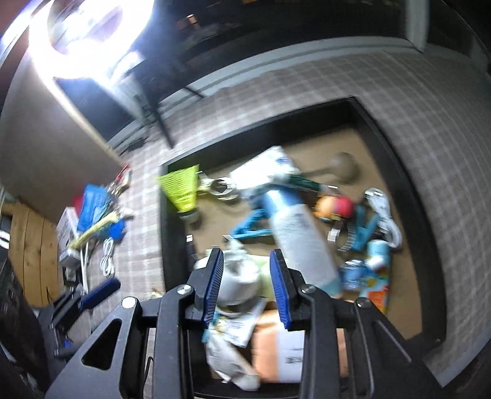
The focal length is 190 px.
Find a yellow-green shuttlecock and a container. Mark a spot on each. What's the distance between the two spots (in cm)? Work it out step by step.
Yellow-green shuttlecock: pixel (180, 191), depth: about 26.9 cm
Container: pixel (380, 144), depth: about 18.3 cm
Gap across the image: about 26.9 cm
Depth gap = 26.9 - 18.3 = 8.6 cm
Distance = sqrt(gap across the image^2 + depth gap^2) = sqrt(26.9^2 + 8.6^2) = 28.2 cm
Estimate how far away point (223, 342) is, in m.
0.176
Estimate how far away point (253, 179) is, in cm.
24.0
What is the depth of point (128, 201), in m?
0.372
